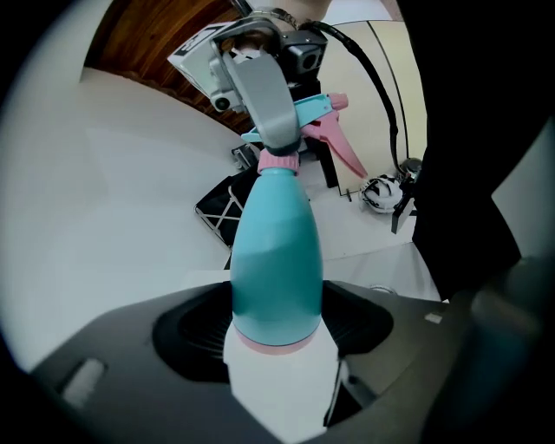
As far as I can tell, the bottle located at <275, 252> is 64 mm from the camera.
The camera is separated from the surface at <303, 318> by 66 mm.
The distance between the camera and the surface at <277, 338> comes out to 67 mm.
